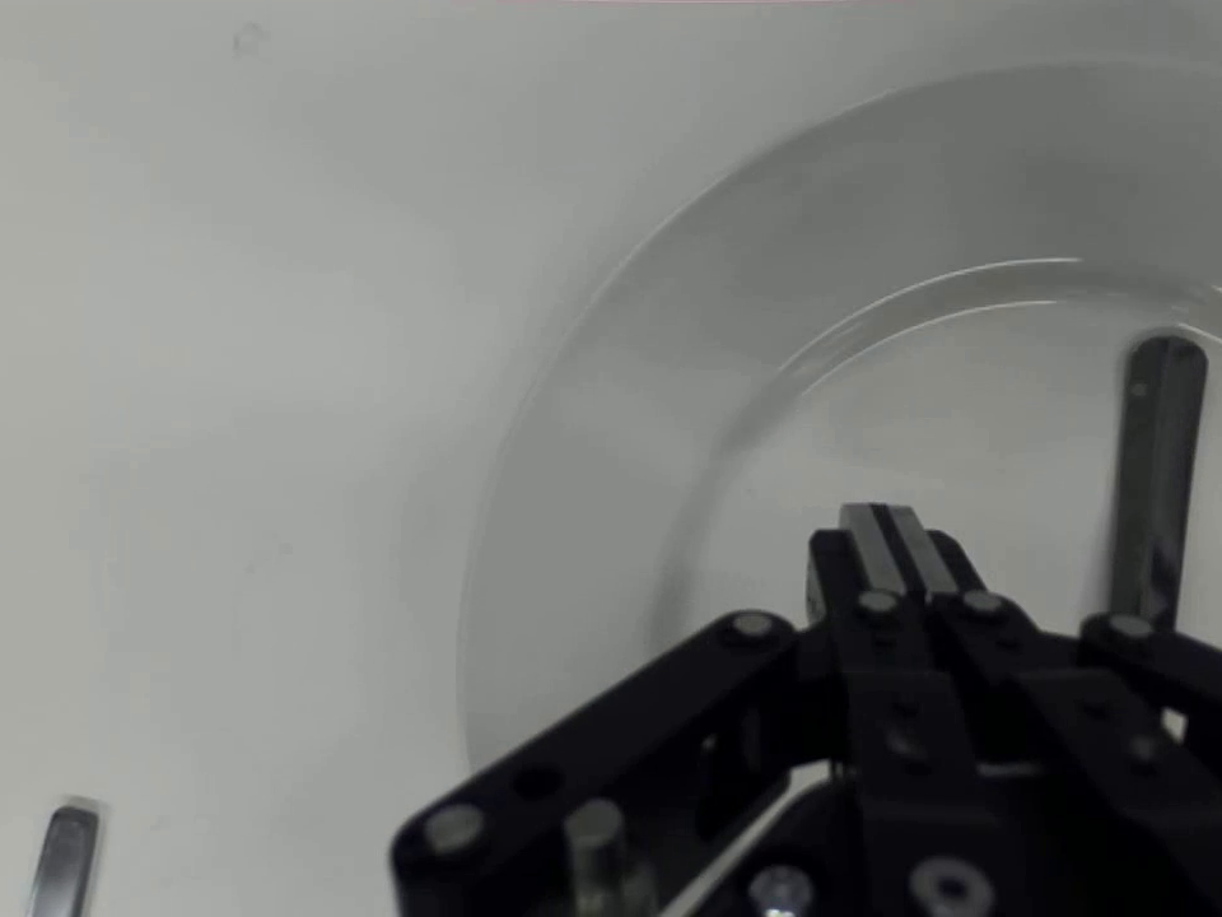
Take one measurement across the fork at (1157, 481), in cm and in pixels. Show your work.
Real span ≈ 1.7 cm
Endpoints: (1114, 476), (1191, 485)
Span in the image = sqrt((1191 - 1114)^2 + (485 - 476)^2) = 78 px
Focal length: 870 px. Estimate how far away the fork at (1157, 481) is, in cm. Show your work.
Depth = focal length * real span / span in the image = 870 * 1.7 / 78 = 19.0 cm
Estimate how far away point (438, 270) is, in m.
0.20
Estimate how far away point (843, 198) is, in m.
0.18
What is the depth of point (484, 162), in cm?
20.4
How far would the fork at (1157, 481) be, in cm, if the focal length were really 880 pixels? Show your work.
Depth = focal length * real span / span in the image = 880 * 1.7 / 78 = 19.2 cm
